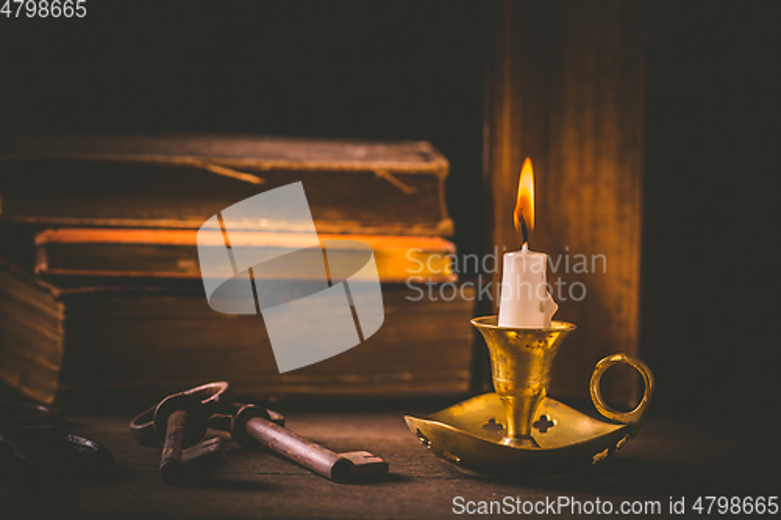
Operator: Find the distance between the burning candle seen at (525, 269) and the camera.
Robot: 339 mm
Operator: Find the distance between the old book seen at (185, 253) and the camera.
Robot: 474 mm
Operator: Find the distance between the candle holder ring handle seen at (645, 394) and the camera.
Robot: 349 mm
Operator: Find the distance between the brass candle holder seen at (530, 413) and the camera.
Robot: 350 mm
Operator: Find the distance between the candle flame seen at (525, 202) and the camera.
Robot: 364 mm
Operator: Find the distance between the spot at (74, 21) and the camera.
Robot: 562 mm
